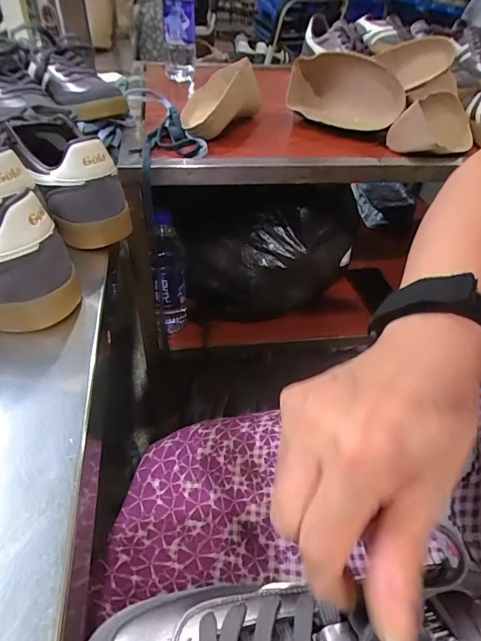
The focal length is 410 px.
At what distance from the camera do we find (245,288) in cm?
72.5

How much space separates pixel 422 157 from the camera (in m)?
0.567

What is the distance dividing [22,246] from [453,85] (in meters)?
0.667

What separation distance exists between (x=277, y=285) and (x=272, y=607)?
0.589 metres

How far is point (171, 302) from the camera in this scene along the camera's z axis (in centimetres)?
69.2

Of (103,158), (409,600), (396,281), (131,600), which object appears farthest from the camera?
(396,281)

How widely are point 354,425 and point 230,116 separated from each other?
21.50 inches

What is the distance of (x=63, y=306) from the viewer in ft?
1.064

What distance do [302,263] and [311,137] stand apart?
207mm

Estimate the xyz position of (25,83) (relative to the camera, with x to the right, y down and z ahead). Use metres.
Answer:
(-0.285, -0.315, 0.542)

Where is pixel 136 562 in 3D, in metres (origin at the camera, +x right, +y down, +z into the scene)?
(-0.091, 0.212, 0.359)

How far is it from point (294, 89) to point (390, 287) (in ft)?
1.719

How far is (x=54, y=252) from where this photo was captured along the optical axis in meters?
0.300

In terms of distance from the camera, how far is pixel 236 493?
40.4cm

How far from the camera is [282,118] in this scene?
692 millimetres

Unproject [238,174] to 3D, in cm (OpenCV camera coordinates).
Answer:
(-0.3, -18.5, 51.7)

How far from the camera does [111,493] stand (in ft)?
3.298

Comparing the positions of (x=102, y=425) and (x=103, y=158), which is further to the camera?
(x=102, y=425)

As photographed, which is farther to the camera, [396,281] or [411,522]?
[396,281]

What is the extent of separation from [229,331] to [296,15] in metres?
1.551

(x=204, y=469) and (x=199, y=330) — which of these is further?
(x=199, y=330)

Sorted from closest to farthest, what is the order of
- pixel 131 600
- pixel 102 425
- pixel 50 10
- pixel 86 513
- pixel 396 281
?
1. pixel 131 600
2. pixel 86 513
3. pixel 50 10
4. pixel 396 281
5. pixel 102 425

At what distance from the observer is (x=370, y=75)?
1.952 feet
